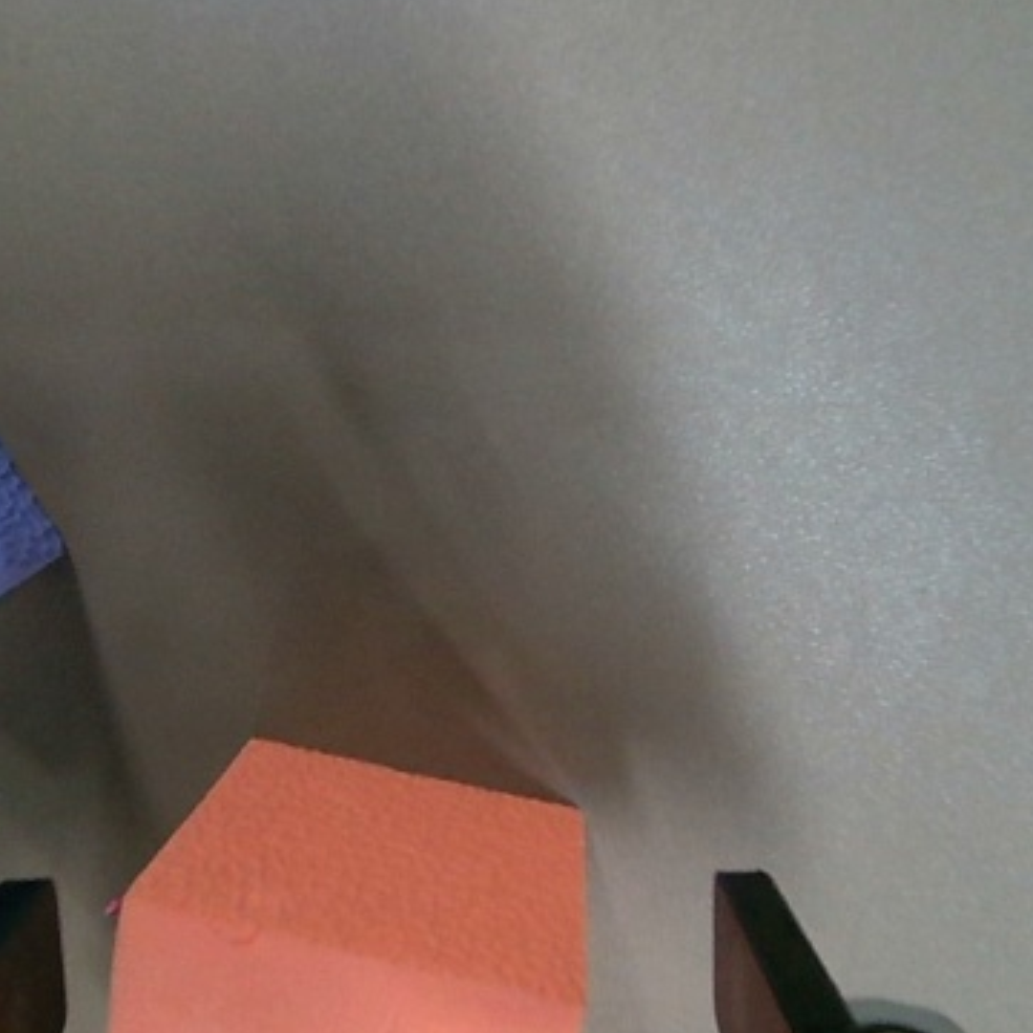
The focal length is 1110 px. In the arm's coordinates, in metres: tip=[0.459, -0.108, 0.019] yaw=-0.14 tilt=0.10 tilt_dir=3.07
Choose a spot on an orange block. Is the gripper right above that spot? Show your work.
Orange block: pixel (348, 982)
Where the gripper would land: (389, 890)
Offset right in the image ≈ 0.000 m
Offset up in the image ≈ 0.005 m (measured in the arm's xy plane; from this camera angle, the point appears below the landing spot)
Image right, in the arm's axes = (cos(yaw), sin(yaw)) = (cos(-0.14), sin(-0.14)) = (0.990, -0.140)
Image up, in the arm's axes = (-sin(yaw), cos(yaw)) = (0.140, 0.990)
Move = offset right * image right + offset up * image up = 0.000 * (0.990, -0.140) + 0.005 * (0.140, 0.990) = (0.001, 0.005) m
Target = tip + move = (0.459, -0.108) + (0.001, 0.005) = (0.460, -0.103) m
Length of the move = sqrt(0.001^2 + 0.005^2) = 0.005 m
Lined up (within 0.02 m)? 0.005 < 0.02, so yes
